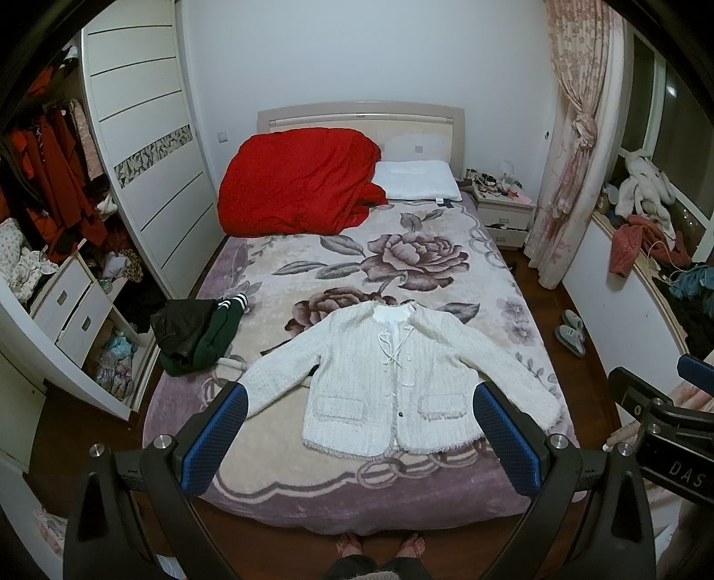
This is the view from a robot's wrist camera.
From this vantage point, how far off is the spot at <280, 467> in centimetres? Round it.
58

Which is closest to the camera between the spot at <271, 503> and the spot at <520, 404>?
spot at <271, 503>

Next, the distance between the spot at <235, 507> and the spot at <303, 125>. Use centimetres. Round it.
192

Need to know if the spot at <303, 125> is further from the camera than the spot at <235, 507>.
yep

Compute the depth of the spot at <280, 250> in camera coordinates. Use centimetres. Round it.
121

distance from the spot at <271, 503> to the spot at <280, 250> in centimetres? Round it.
102

